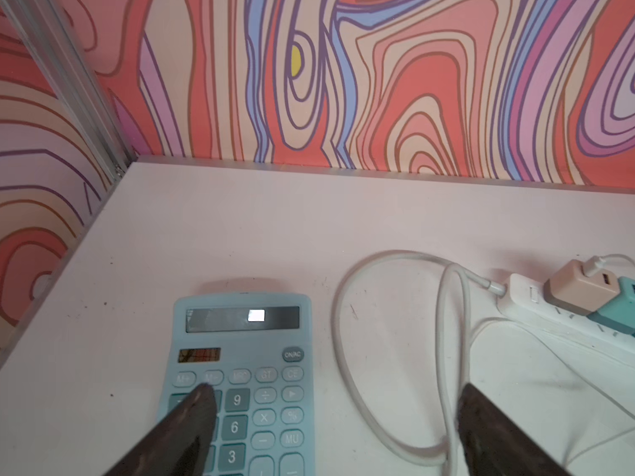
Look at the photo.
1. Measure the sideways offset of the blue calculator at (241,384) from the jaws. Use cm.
Left by 7.2cm
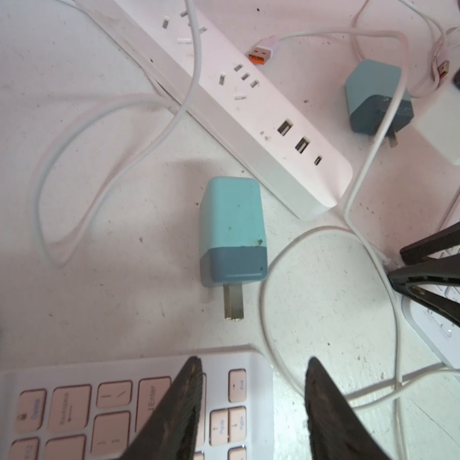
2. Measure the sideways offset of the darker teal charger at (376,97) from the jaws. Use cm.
Right by 9.1cm
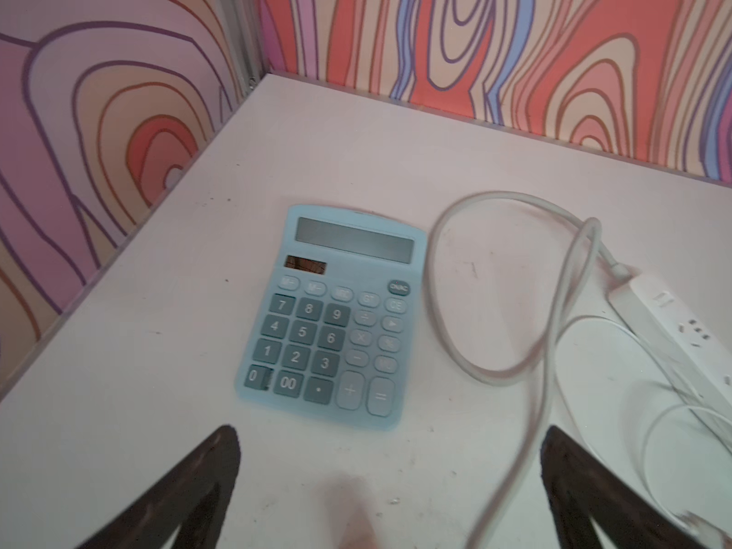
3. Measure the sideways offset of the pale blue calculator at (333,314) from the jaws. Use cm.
Left by 3.8cm
